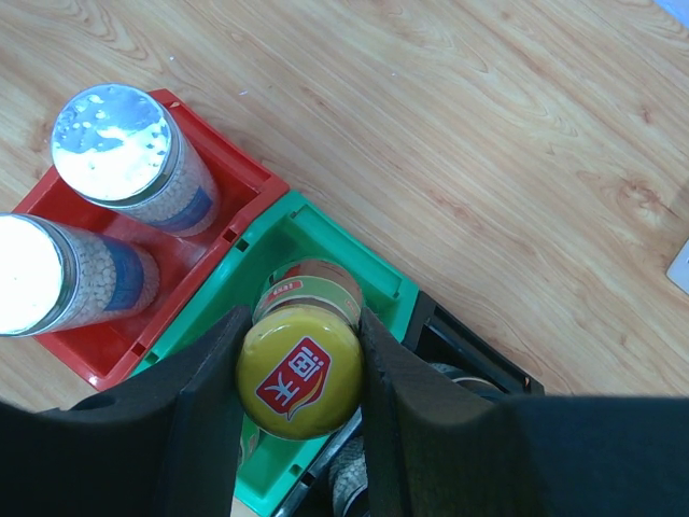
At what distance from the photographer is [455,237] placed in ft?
1.266

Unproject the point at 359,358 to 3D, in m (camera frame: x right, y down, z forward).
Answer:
(0.003, 0.025, 0.115)

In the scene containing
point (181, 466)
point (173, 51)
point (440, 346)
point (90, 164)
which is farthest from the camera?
point (173, 51)

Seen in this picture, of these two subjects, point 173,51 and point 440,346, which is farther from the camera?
point 173,51

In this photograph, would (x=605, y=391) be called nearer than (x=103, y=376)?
No

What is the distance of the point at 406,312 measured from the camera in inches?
12.49

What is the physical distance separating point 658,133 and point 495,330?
226 millimetres

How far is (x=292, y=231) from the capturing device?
1.120 ft

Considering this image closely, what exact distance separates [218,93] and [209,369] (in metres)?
0.325

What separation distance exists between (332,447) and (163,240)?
199 millimetres

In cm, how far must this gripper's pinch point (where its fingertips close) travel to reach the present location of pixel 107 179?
12.7

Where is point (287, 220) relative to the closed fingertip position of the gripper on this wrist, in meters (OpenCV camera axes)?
(-0.027, -0.046, 0.178)

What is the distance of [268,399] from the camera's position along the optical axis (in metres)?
0.111

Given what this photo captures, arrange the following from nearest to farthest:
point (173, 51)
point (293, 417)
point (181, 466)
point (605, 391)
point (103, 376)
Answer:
point (181, 466) → point (293, 417) → point (103, 376) → point (173, 51) → point (605, 391)

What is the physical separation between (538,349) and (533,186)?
0.135 meters

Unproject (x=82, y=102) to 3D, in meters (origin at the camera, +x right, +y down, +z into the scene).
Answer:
(-0.123, -0.073, 0.209)

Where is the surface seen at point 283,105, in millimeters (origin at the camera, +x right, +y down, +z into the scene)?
(-50, -125, 375)

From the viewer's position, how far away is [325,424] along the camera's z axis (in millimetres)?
113

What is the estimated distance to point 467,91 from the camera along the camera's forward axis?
1.292 feet

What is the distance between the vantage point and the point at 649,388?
39.9cm

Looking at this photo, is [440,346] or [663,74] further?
[663,74]

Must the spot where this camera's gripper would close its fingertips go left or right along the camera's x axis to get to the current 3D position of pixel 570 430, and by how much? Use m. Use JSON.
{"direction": "right", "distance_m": 0.029}

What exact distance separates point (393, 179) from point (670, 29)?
0.935 feet

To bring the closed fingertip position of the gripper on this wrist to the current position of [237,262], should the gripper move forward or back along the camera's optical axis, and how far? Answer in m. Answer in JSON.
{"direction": "forward", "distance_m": 0.140}

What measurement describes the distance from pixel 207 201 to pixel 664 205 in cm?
38.2

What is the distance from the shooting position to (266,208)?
12.20 inches

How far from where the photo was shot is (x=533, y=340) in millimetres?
389
